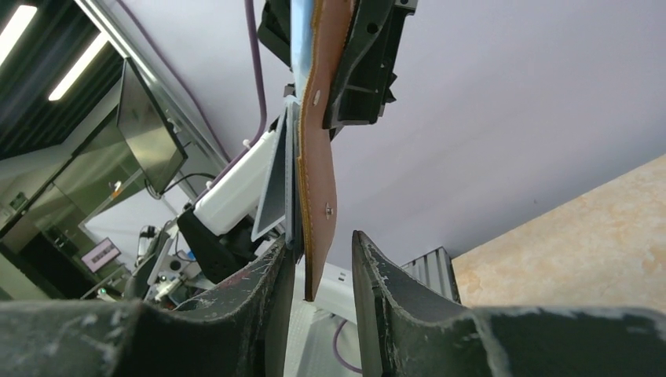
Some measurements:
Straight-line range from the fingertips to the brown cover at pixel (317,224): 9 millimeters.
